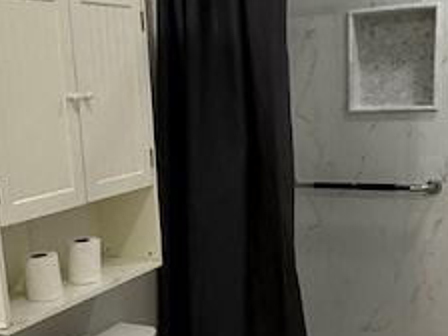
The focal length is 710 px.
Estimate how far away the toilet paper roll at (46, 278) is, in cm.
168.5
